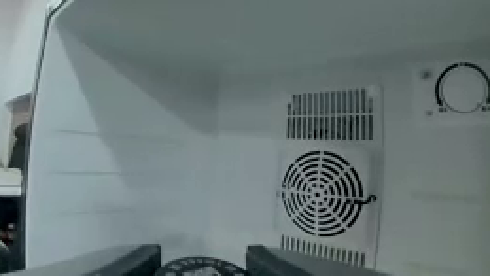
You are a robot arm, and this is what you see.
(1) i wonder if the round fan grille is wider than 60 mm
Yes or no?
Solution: Yes.
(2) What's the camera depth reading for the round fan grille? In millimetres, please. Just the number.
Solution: 255
